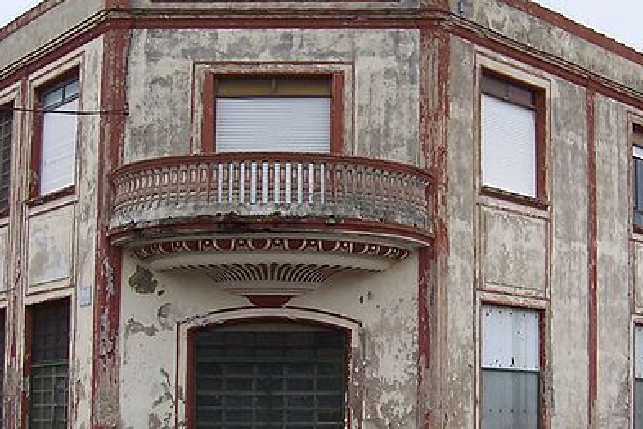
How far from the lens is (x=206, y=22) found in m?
21.6

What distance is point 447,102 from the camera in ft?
71.4

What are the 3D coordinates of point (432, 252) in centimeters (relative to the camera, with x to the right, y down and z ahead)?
(183, 63, 2136)

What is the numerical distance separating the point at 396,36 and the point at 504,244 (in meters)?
4.20

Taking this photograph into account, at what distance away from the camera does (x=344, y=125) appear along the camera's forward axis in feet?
70.2

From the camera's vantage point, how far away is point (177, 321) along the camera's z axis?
21.1 meters

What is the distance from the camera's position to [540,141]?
79.5 feet

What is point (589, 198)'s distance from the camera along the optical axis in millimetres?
25190

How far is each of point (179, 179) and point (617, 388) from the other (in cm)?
1042

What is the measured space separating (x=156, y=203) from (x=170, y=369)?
2.86 metres

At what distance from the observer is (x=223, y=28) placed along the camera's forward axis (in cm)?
2165

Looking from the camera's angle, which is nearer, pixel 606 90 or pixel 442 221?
pixel 442 221

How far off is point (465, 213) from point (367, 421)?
3.99m

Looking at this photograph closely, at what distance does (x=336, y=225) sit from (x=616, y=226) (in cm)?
845

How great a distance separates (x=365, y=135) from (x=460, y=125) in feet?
5.98

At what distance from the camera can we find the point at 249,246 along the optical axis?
782 inches

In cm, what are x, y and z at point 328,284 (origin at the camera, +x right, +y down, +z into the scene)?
(11, 113, 2105)

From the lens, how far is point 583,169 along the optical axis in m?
25.2

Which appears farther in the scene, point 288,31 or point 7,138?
point 7,138

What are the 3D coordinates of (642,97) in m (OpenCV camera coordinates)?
(6.65, -2.42, 27.04)

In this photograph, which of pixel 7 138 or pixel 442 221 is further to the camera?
pixel 7 138
